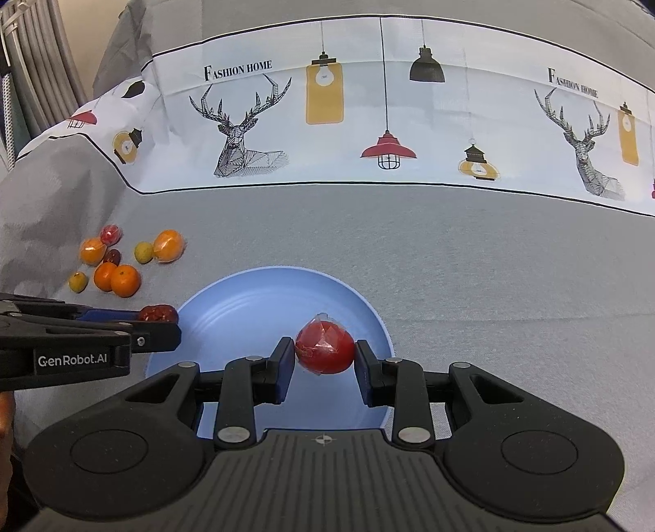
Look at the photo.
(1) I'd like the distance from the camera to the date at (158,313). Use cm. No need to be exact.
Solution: 18 cm
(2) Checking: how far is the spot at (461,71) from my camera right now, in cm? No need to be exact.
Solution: 38 cm
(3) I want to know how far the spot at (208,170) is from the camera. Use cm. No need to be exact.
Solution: 47 cm
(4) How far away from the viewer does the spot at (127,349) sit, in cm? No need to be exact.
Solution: 11 cm
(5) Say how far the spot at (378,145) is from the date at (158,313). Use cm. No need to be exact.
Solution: 38 cm
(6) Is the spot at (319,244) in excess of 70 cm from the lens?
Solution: no
